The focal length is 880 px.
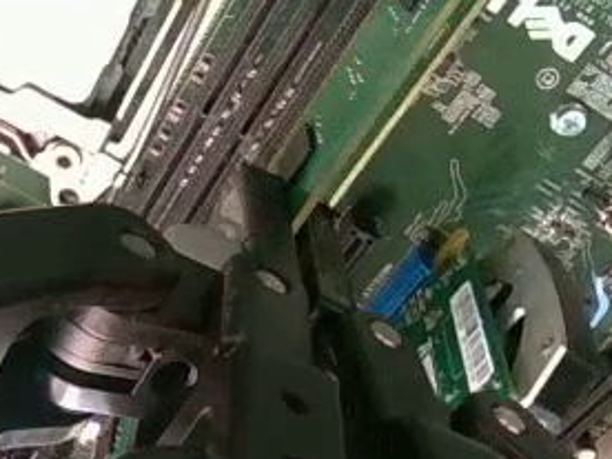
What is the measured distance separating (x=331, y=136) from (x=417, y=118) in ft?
0.176

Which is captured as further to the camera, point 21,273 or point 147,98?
point 147,98

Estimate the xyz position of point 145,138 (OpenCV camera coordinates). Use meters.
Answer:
(-0.039, -0.022, 0.212)

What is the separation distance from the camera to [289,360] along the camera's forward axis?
104 millimetres

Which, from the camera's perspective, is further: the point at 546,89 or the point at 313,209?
the point at 546,89

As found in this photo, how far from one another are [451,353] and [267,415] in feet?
0.354

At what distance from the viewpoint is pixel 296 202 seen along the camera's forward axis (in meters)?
0.161

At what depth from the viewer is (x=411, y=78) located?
16.1 centimetres

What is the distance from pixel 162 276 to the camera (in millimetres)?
123

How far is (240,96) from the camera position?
8.29 inches

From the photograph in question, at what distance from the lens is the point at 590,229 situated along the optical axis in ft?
0.748

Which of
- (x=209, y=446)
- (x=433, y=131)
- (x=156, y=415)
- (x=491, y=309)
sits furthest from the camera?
(x=433, y=131)

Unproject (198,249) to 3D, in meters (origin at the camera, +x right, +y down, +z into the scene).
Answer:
(-0.017, 0.003, 0.140)

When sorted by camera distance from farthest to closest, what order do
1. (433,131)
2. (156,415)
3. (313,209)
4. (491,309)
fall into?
1. (433,131)
2. (491,309)
3. (313,209)
4. (156,415)

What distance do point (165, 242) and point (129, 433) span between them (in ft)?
0.098

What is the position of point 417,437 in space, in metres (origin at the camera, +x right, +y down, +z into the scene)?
(0.013, 0.024, 0.103)

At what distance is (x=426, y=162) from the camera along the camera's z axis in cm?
22.0

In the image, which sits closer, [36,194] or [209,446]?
[209,446]

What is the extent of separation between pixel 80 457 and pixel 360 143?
0.163m

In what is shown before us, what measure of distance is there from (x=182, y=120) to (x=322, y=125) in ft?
0.178

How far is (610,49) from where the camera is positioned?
0.205m

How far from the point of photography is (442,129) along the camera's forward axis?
0.707ft
